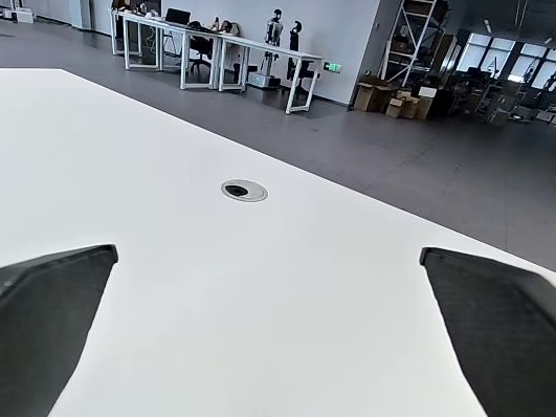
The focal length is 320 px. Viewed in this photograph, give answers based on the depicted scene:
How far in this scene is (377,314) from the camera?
24.7 cm

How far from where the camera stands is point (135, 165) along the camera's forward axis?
1.350ft

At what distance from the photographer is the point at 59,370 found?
0.220 ft

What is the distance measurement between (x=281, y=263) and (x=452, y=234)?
0.243m

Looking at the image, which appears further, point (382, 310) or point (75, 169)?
point (75, 169)

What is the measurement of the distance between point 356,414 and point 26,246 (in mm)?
267

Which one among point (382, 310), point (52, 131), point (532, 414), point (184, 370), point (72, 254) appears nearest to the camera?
point (532, 414)

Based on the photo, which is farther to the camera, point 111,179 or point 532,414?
point 111,179

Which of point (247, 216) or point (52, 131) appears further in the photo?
point (52, 131)

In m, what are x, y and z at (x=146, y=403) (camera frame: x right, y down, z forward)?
(-0.068, 0.101, 0.155)

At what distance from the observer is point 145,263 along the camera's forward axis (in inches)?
9.88

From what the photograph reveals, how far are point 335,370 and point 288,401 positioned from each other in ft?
0.130

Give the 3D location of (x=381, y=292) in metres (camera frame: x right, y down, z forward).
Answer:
(0.090, 0.073, 0.272)

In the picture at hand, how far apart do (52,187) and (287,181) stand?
27.6 cm

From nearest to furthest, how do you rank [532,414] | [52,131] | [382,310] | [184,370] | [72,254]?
[532,414] → [72,254] → [184,370] → [382,310] → [52,131]

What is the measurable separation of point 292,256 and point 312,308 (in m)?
0.066

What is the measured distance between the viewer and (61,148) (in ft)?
1.370

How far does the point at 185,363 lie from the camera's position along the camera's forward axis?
180 millimetres

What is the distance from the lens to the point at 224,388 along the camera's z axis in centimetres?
17.1

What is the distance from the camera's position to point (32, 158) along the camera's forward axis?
37.8 centimetres

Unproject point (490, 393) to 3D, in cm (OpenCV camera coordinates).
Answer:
(4.5, 3.9, 6.6)

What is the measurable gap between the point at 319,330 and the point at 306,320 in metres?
0.013

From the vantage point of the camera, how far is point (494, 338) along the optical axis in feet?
0.216
